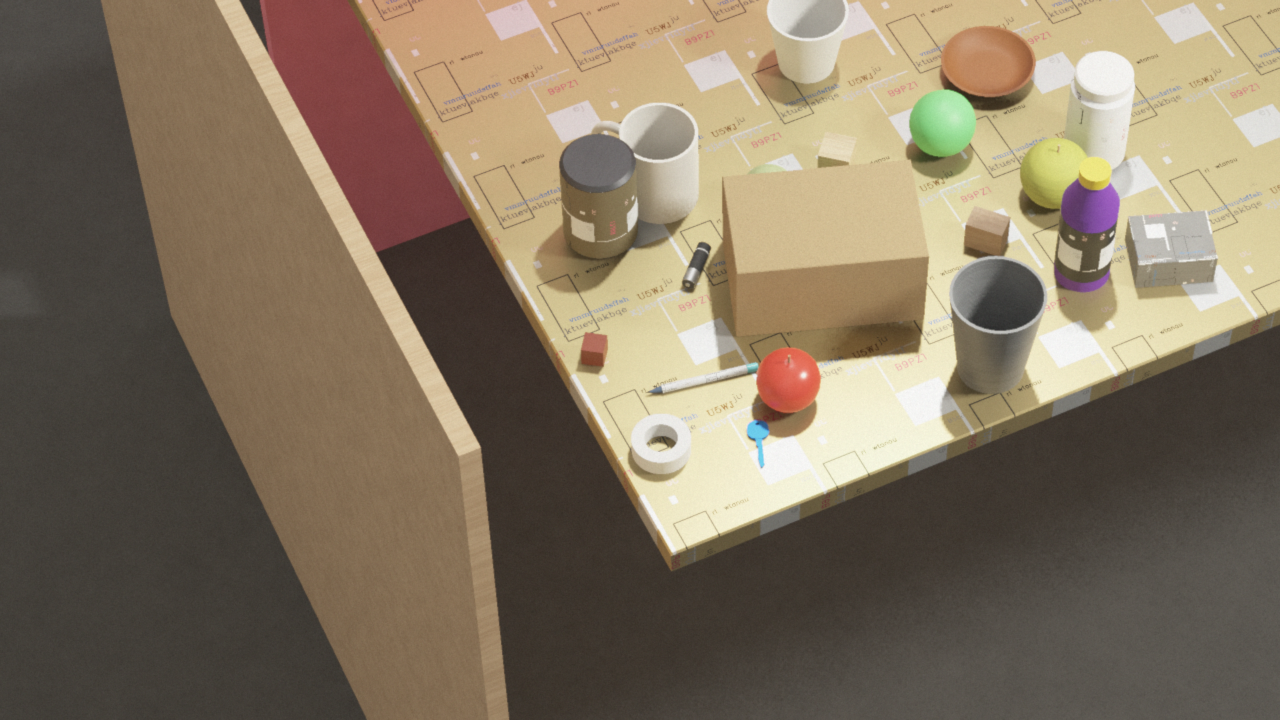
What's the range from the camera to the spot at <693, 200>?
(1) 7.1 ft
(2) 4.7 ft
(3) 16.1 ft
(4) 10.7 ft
4
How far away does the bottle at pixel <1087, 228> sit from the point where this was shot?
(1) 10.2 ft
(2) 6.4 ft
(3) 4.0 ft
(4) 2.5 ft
1
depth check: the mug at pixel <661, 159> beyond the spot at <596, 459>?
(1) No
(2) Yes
1
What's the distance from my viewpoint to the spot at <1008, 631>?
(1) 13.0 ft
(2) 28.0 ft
1
